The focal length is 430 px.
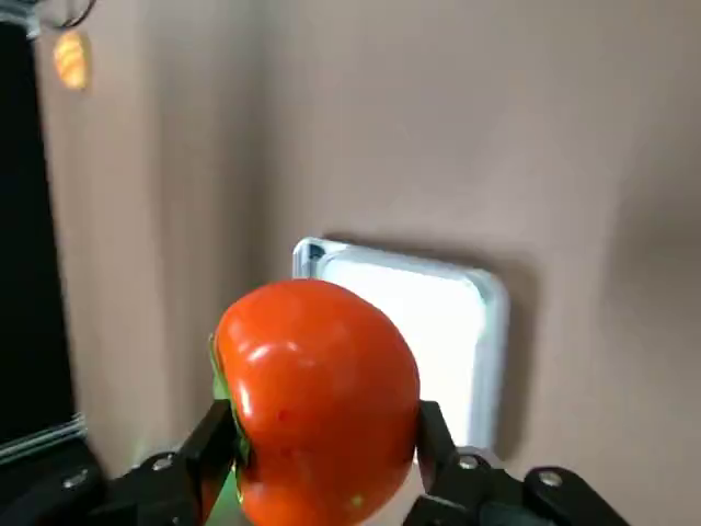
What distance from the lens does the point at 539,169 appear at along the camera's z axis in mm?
252

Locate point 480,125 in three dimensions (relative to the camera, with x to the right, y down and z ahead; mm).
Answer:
(83, -90, 274)

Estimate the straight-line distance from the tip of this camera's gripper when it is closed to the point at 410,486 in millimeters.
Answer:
252

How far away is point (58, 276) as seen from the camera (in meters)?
1.257

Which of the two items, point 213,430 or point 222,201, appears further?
point 222,201

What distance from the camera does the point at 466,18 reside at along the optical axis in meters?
0.270

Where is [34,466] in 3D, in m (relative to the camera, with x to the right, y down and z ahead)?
(-0.962, 0.611, 1.278)

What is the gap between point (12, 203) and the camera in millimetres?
1141

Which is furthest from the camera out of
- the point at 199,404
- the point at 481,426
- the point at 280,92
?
the point at 199,404

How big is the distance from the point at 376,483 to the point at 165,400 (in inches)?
28.80

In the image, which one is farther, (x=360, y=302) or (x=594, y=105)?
(x=594, y=105)

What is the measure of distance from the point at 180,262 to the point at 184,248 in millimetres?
32

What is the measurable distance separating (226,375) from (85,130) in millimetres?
960

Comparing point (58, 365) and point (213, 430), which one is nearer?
point (213, 430)

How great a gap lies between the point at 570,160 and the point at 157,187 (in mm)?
597

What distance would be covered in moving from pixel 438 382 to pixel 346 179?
18.5 cm

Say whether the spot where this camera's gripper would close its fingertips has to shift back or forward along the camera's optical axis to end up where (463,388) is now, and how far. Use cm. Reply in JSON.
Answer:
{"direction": "forward", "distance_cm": 11.5}

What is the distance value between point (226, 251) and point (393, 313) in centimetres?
30.0

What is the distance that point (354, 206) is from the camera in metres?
0.364

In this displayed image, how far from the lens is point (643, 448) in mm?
233

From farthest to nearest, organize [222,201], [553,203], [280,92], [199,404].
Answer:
[199,404], [222,201], [280,92], [553,203]

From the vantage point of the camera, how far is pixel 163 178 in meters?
0.633

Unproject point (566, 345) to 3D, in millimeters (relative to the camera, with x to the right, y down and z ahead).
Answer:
(130, 49, 255)

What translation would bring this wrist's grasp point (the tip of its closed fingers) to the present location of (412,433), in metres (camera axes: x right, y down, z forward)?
(0.028, 0.001, -0.016)

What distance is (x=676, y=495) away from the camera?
22.6cm

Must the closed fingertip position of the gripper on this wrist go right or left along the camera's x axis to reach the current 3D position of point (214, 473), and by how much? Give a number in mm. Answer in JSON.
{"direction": "left", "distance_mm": 31}

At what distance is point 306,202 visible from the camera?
0.409 m
